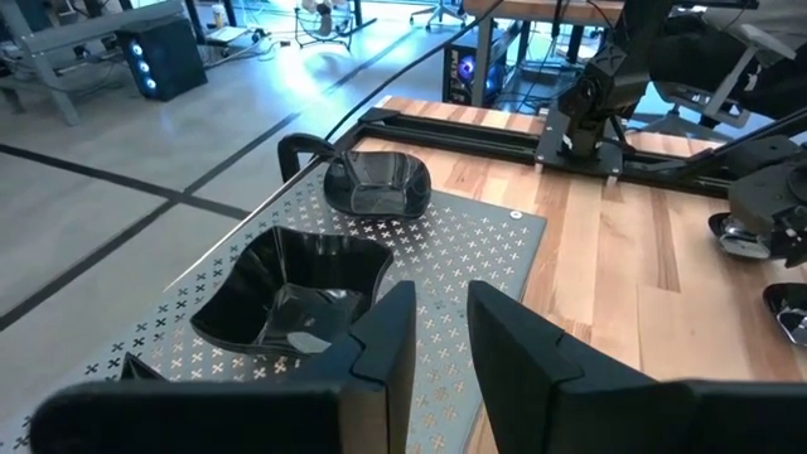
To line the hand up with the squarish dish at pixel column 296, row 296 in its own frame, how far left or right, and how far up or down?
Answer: Left 8.0 centimeters / down 7.2 centimeters
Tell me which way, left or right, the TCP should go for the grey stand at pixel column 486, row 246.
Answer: Right
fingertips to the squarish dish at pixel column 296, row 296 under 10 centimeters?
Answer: No
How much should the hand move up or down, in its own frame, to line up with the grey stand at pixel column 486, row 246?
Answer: Down 5.8 centimeters
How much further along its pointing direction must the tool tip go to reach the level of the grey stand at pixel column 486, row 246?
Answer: 18.2 centimeters
